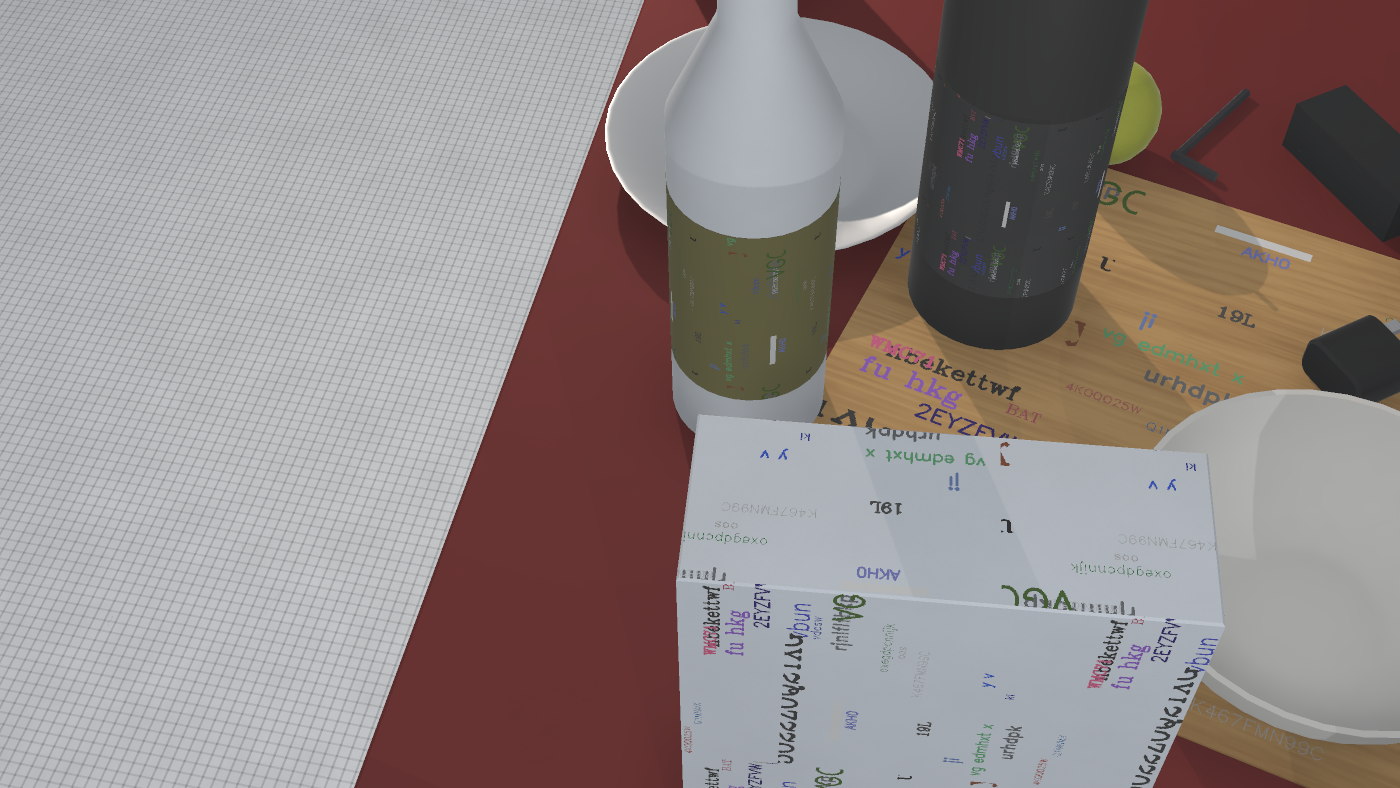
Please report the distance between the lens and the bowl at (x=1306, y=559).
a: 0.480 metres
b: 0.789 metres
c: 1.299 metres
b: 0.789 metres
How far off is the hex key at (x=1202, y=133) from whoever took this picture?
a: 2.113 metres
b: 0.968 metres
b: 0.968 metres
Quick one: the box at (x=938, y=608) nearer the lens than pixel (x=1252, y=685)?
a: No
b: Yes
b: Yes
Give me the depth of pixel (x=1381, y=739).
a: 0.677 metres
b: 0.324 metres
c: 0.155 metres
d: 0.074 metres
a: 0.677 metres
Pick the nearer of pixel (x=222, y=307) and pixel (x=892, y=157).
a: pixel (x=222, y=307)
b: pixel (x=892, y=157)
b: pixel (x=892, y=157)
What's the range from the camera to pixel (x=581, y=565)?
a: 0.433 metres
b: 1.465 metres
c: 0.797 metres
c: 0.797 metres
